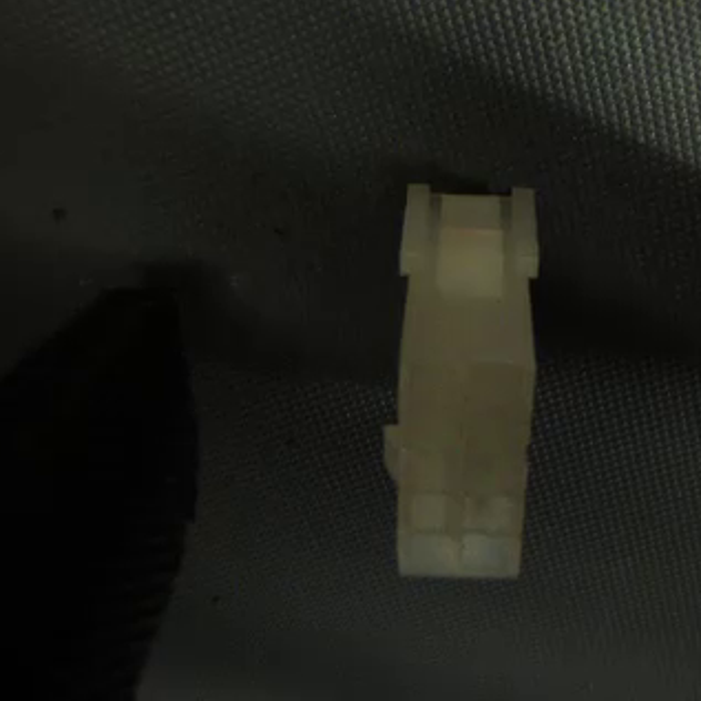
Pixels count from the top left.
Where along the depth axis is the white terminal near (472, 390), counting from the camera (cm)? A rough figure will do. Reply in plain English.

The white terminal near (472, 390) appears at a camera distance of 10 cm.

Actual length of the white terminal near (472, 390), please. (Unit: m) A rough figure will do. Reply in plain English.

The longest side of the white terminal near (472, 390) is approximately 0.03 m.

